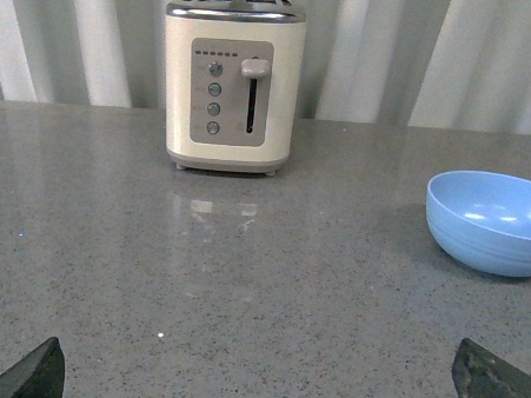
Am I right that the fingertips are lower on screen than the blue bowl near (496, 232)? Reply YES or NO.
YES.
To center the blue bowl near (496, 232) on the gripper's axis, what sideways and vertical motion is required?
Right: 21.3 cm, then down: 9.5 cm.
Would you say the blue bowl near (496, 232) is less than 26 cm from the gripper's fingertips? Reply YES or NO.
NO.
